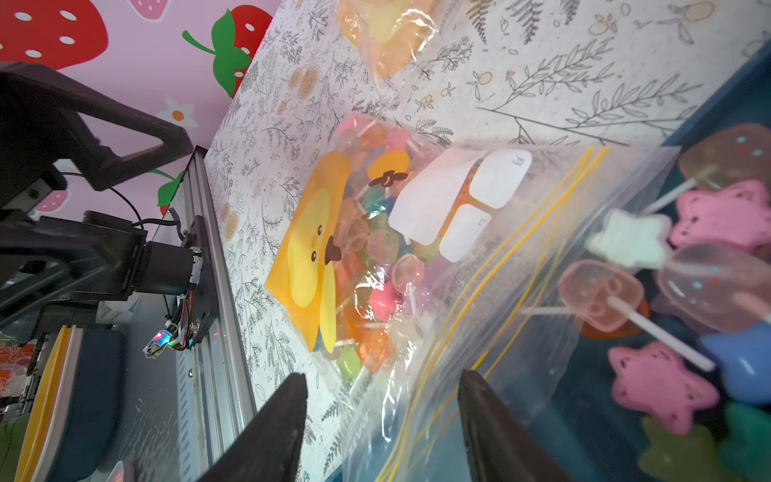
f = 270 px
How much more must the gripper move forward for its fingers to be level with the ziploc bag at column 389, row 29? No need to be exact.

Estimated 22 cm.

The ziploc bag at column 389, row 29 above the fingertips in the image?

Yes.

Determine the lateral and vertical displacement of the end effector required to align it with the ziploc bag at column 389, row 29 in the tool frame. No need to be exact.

Shift 1 cm right and 13 cm up.

